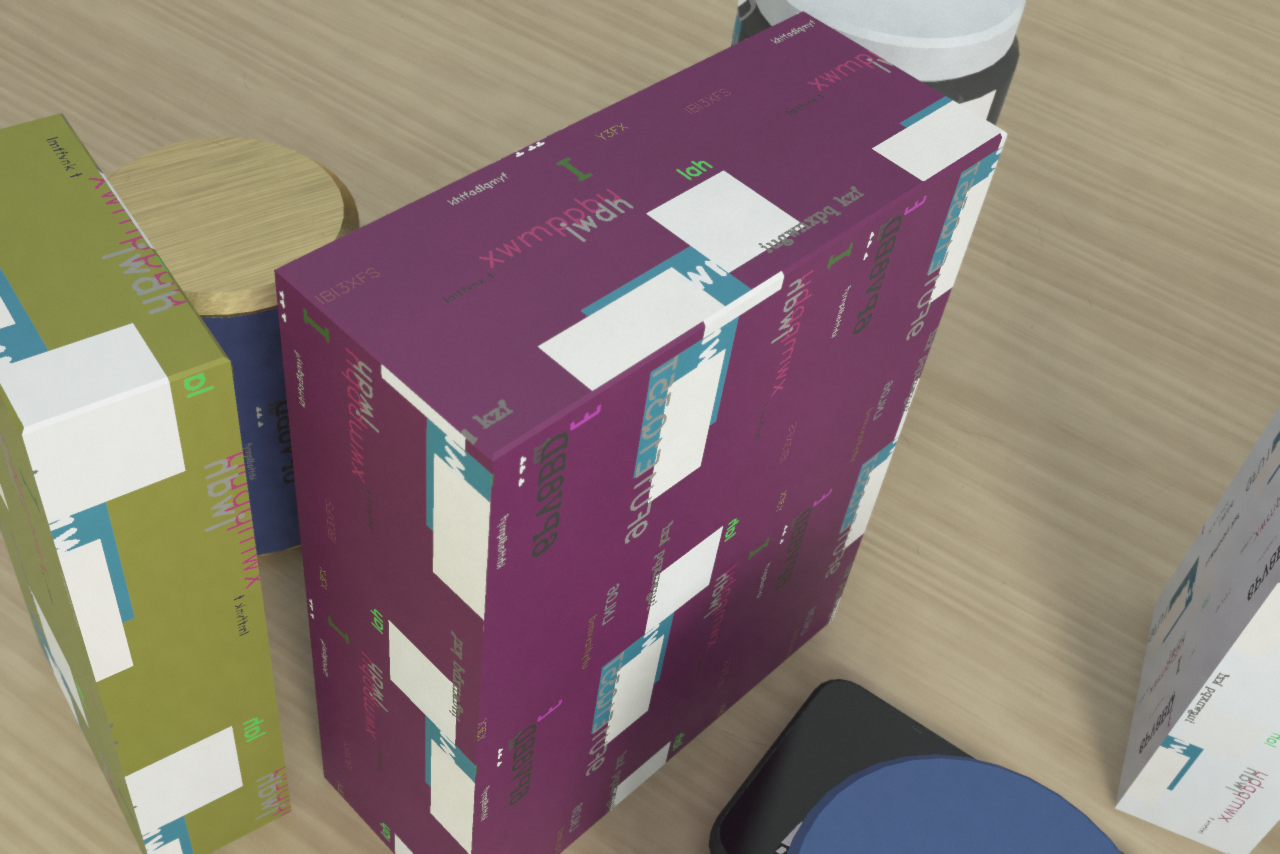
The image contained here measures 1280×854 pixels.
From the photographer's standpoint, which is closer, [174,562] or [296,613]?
[174,562]

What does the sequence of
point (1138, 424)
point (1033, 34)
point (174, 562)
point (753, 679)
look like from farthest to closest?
point (1033, 34) > point (1138, 424) > point (753, 679) > point (174, 562)

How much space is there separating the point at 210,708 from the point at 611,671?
9.4cm

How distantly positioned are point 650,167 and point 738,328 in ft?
0.139

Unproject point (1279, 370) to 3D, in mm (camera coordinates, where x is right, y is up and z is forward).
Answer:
(249, 22, 564)

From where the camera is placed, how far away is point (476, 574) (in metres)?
0.266

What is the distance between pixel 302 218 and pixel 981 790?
0.232 m

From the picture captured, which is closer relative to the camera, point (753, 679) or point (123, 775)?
point (123, 775)

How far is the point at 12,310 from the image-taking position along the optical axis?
0.269 m

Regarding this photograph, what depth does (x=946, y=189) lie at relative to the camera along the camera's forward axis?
0.315 m

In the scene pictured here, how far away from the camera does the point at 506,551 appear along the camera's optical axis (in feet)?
0.864

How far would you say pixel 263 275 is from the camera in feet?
1.237

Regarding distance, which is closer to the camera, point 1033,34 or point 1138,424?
point 1138,424

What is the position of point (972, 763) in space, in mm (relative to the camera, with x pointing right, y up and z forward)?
(66, -67, 287)

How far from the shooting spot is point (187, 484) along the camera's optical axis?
0.929 feet

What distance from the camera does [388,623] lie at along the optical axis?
31.0 cm

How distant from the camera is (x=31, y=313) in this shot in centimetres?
26.9

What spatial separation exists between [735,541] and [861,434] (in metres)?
0.048

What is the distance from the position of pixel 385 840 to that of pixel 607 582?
0.129 m

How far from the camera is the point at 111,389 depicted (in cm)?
25.9

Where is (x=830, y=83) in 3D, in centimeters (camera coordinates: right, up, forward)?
(4.3, 7.7, 32.6)

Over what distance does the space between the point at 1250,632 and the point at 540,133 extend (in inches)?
14.45

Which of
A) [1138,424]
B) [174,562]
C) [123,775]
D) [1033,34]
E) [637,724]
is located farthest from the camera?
[1033,34]
